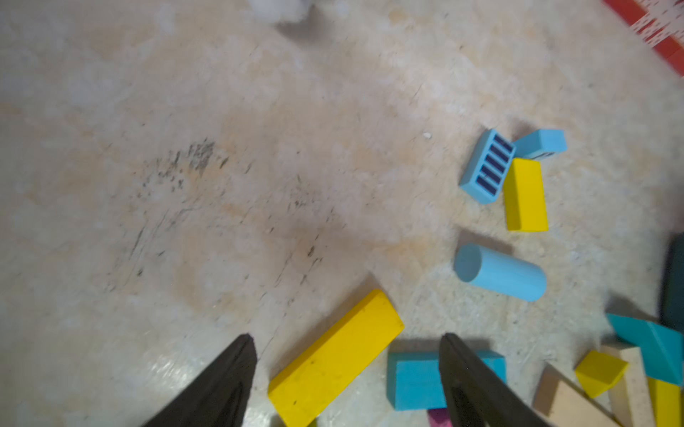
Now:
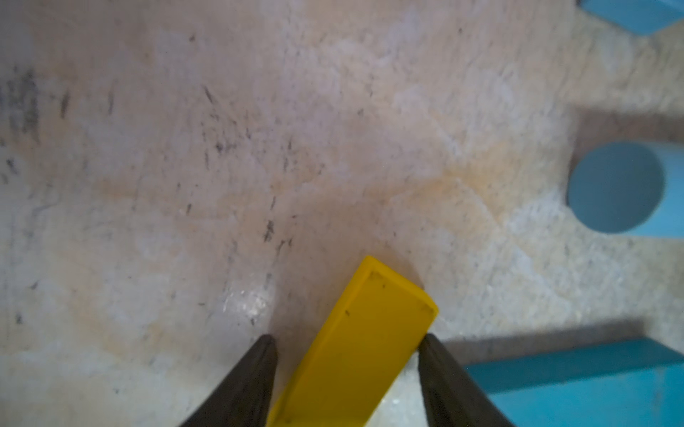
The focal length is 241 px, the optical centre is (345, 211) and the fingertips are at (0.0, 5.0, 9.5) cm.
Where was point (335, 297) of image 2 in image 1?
[338, 296]
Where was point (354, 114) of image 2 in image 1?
[364, 204]
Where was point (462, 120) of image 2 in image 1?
[411, 219]
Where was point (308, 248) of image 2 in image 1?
[329, 265]
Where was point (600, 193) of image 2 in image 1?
[464, 264]
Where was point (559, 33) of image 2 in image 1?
[452, 194]
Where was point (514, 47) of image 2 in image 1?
[434, 195]
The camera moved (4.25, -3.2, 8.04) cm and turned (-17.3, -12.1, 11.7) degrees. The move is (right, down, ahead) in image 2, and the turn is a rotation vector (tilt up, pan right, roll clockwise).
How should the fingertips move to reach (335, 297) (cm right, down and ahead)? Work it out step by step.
In image 1: (338, 296)
Lens distortion: small
Without the rotation = (338, 296) rotated by (17.3, 12.1, -11.7) degrees = (398, 216)
Disparity in y = 216 - 297 = -81 px
Pixels from centre = 216 - 211 = 5 px
Depth = (focal length × move down - pixels from centre × move ahead) / disparity = (241 × (-3.2) - 5 × 8.04) / (-81) = (-771.2 - 40.2) / (-81) = -811.4 / (-81) = 10.0 cm
Right of the camera ≈ -0.4 cm
Down from the camera ≈ 3.4 cm
From the fingertips = (right, down, depth) - fingertips = (-0.4, 3.4, 10.0) - (0.0, 5.0, 9.5) = (-0.4, -1.6, 0.5) cm
Between the fingers? maybe
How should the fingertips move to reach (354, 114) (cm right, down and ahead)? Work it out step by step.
In image 1: (364, 204)
Lens distortion: small
Without the rotation = (364, 204) rotated by (17.3, 12.1, -11.7) degrees = (410, 117)
Disparity in x = 410 - 354 = 56 px
Pixels from centre = 410 - 345 = 65 px
Depth = (focal length × move right - pixels from centre × move ahead) / disparity = (241 × 4.25 - 65 × 8.04) / 56 = (1024.25 - 522.6) / 56 = 501.65 / 56 = 9.0 cm
Right of the camera ≈ 0.3 cm
Down from the camera ≈ -3.4 cm
From the fingertips = (right, down, depth) - fingertips = (0.3, -3.4, 9.0) - (0.0, 5.0, 9.5) = (0.3, -8.4, -0.5) cm
Between the fingers? no
